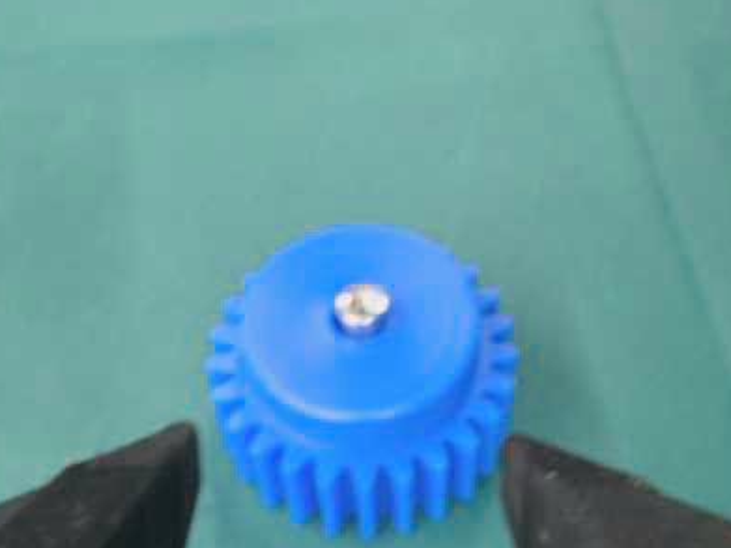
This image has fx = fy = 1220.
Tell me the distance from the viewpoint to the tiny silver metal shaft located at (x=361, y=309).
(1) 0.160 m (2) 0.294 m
2
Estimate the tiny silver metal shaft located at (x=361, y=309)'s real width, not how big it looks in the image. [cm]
1.3 cm
